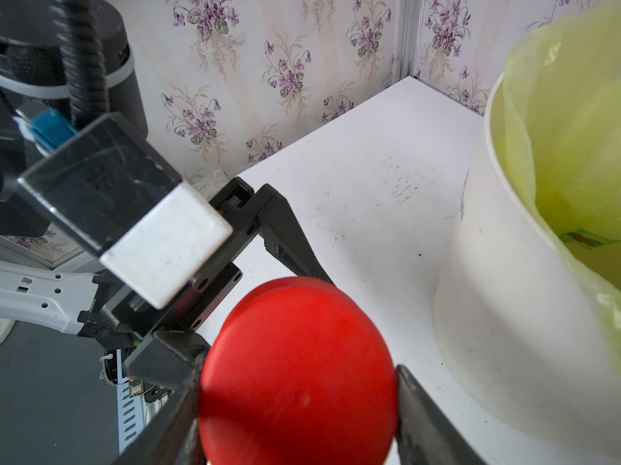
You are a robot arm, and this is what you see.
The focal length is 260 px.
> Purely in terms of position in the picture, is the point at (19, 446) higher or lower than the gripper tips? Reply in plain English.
In the picture, the point at (19, 446) appears lower than the gripper tips.
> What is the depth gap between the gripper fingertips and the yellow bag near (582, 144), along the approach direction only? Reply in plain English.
Along the gripper's pointing direction, the yellow bag near (582, 144) lies ahead of the fingertips by 0.184 m.
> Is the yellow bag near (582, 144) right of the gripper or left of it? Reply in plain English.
To grasp the yellow bag near (582, 144), the jaws have to slide right.
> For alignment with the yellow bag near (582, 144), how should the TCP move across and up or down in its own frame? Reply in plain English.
In the gripper's frame, pointing the fingers straight at the yellow bag near (582, 144) calls for a shift of 0.253 m to the right and 0.048 m up.
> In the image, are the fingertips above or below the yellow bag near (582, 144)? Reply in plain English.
In the image, the fingertips are below the yellow bag near (582, 144).
